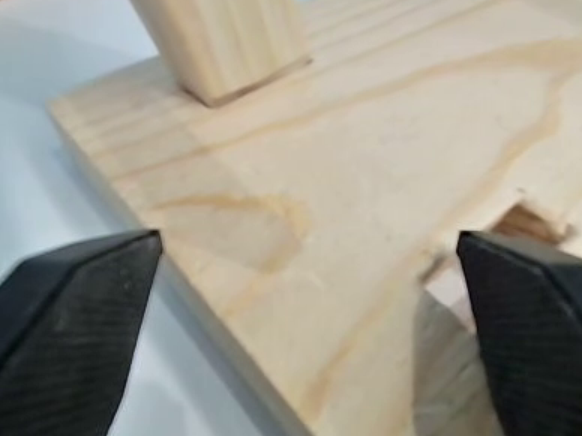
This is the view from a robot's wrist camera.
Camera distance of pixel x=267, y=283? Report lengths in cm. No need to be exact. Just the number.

11

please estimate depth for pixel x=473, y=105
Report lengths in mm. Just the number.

149

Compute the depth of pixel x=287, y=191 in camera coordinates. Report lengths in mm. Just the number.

128

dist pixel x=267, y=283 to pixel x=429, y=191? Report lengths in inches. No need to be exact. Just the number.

2

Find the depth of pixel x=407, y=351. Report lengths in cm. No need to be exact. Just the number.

10

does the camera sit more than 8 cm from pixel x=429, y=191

Yep.

